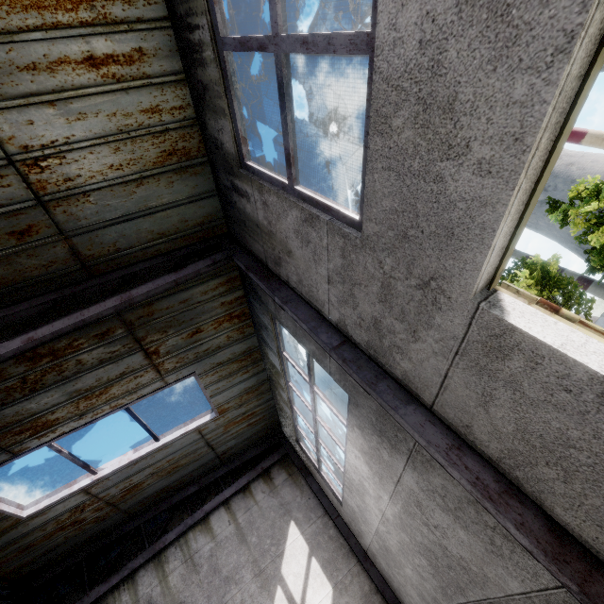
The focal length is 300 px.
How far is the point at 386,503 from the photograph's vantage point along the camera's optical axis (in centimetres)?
473

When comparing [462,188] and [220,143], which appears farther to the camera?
[220,143]

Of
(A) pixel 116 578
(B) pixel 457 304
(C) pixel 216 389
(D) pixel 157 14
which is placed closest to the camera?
(B) pixel 457 304

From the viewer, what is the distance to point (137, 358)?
5.68 meters

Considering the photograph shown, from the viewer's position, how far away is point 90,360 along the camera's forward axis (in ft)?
17.1

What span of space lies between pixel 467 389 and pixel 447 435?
0.59 metres

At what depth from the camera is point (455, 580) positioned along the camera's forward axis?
3869 mm

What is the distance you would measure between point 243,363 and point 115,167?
4.85 metres

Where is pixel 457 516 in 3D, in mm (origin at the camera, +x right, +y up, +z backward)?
(1580, -2186, -3074)

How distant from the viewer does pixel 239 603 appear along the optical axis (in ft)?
24.7

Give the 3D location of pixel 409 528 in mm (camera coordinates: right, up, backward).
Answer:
(1557, -3286, -4391)

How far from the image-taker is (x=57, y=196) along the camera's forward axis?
371 cm

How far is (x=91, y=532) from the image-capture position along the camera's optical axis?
819 centimetres

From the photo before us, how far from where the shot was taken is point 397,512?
4.50 metres

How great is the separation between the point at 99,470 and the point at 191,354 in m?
3.88

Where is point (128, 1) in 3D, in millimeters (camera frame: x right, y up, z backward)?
(-1776, 3083, -3098)

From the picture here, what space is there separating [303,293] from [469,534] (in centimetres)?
303

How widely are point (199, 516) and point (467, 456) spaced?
30.3 ft

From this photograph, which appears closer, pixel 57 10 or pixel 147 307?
pixel 57 10

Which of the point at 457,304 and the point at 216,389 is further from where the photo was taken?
the point at 216,389

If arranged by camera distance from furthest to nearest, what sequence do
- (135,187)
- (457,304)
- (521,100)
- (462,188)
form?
(135,187), (457,304), (462,188), (521,100)

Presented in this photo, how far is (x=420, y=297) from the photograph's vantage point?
2.10 metres

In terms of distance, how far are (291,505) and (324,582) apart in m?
1.91
